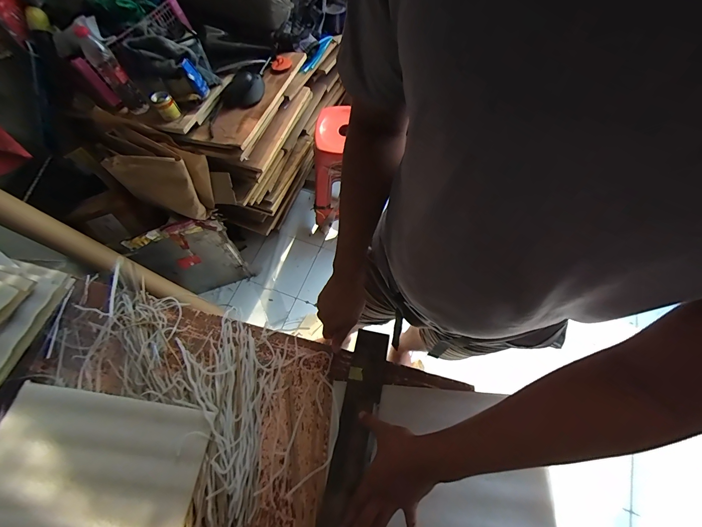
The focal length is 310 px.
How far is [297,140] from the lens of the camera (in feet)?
4.491

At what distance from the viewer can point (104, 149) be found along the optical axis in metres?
1.102

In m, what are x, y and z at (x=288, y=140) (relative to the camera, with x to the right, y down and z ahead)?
(-0.258, -0.506, 1.290)

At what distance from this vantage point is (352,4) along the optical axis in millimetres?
291

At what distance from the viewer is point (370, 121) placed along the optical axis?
436 mm

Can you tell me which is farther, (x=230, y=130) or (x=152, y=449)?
(x=230, y=130)

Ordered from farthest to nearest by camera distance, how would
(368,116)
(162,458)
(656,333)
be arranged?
(162,458)
(368,116)
(656,333)

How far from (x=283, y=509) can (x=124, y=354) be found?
39.1 cm

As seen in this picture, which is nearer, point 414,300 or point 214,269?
point 414,300

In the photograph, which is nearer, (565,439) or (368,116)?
(565,439)

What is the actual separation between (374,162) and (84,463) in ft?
2.120

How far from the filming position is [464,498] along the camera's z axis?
0.469 m

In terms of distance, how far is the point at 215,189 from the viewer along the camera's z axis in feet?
3.714

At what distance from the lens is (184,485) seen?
0.463 metres

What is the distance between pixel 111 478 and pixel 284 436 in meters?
0.262

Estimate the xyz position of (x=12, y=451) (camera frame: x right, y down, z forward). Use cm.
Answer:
(-53.2, 29.4, 49.1)

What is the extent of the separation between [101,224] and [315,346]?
1.088 m

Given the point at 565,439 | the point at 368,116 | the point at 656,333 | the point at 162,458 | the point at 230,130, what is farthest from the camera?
the point at 230,130

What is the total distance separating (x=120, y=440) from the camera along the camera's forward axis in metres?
0.504

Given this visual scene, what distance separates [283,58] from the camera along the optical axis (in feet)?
3.685

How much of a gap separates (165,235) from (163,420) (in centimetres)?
88.0

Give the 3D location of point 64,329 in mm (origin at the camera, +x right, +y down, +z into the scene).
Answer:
(-547, 125, 596)

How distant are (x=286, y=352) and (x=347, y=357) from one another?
0.112m
